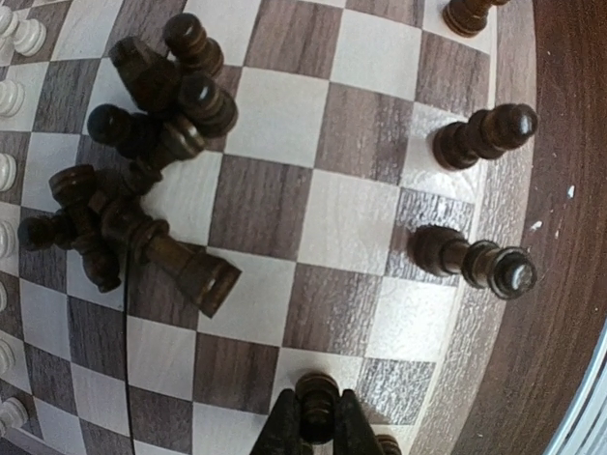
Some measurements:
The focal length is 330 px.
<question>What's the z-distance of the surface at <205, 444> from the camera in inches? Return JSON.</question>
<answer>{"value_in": 4.3}</answer>
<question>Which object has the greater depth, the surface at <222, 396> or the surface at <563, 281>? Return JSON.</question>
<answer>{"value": "surface at <563, 281>"}</answer>
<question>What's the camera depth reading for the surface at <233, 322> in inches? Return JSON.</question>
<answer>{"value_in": 4.2}</answer>
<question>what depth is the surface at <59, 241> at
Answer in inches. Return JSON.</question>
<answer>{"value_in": 3.5}</answer>
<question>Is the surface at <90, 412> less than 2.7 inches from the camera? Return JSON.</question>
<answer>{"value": false}</answer>
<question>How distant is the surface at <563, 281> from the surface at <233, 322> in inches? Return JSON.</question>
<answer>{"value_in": 6.6}</answer>
